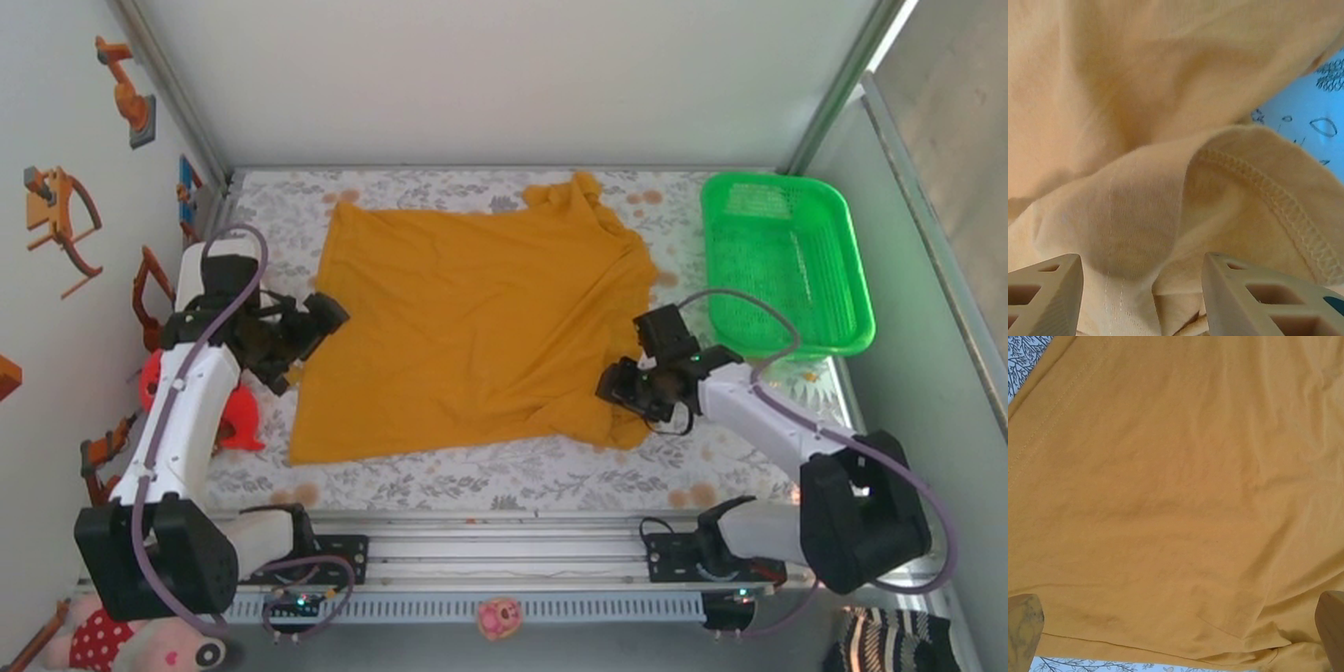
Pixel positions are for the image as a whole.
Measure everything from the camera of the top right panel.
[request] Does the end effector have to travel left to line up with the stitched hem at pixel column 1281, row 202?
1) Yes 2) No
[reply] 2)
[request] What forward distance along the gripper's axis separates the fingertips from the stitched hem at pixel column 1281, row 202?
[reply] 10 mm
